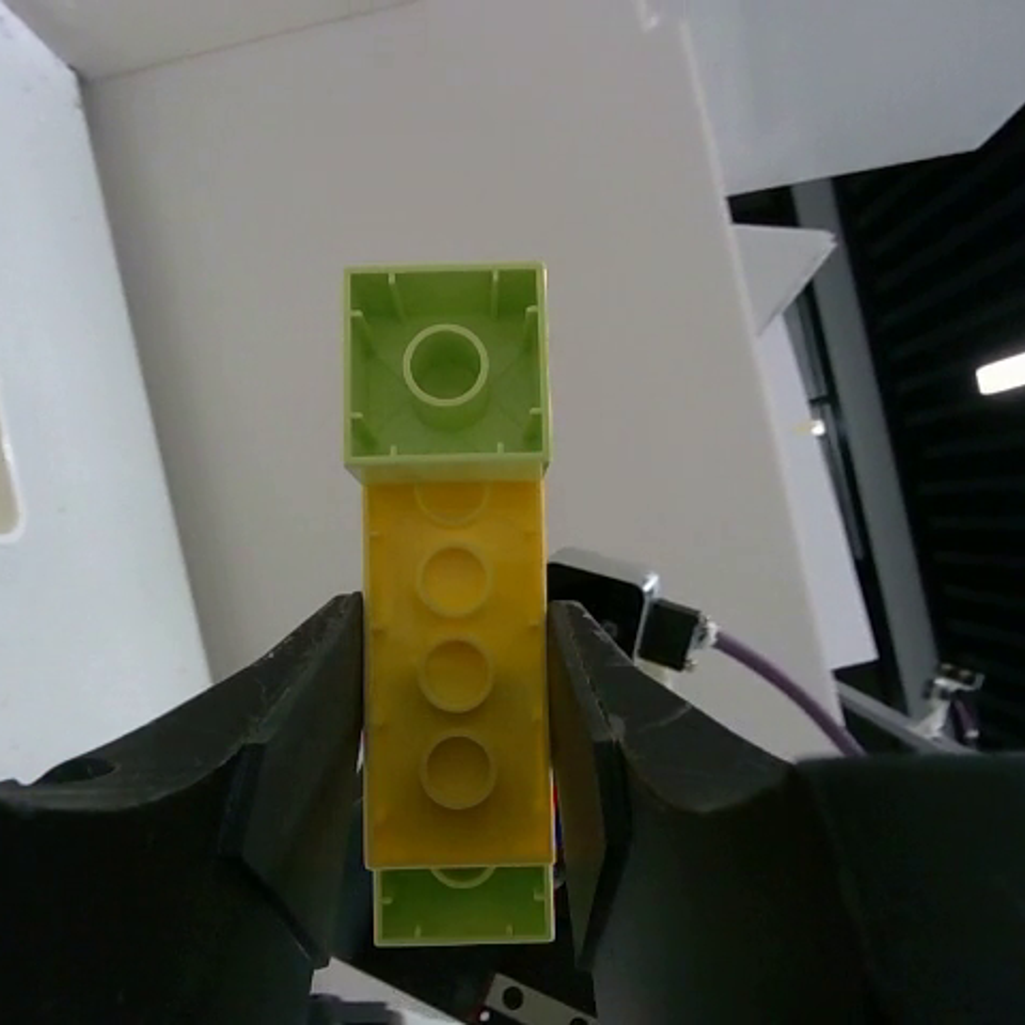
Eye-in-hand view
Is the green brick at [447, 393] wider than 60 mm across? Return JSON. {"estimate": false}
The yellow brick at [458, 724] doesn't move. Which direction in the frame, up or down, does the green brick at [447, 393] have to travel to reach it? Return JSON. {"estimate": "down"}
